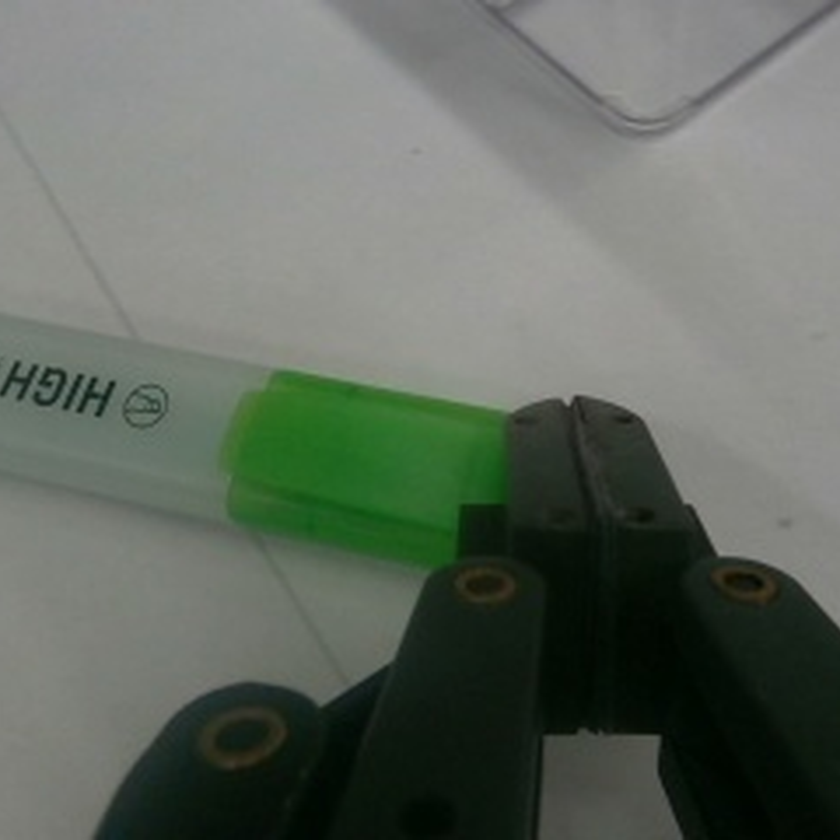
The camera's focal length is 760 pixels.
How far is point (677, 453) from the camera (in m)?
0.113
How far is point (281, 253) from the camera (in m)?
0.135
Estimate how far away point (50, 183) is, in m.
0.149
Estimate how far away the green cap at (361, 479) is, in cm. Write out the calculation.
Real span ≈ 2.3 cm
Edges: (348, 546), (380, 388)
Span in pixels = √((380 - 348)² + (546 - 388)²) = 161 px
Distance from the camera = focal length · real span / span in pixels = 760 · 2.3 / 161 = 10.9 cm
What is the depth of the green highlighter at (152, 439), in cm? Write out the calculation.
Real span ≈ 2.3 cm
Edges: (140, 501), (171, 350)
Span in pixels = √((171 - 140)² + (501 - 350)²) = 154 px
Distance from the camera = focal length · real span / span in pixels = 760 · 2.3 / 154 = 11.4 cm
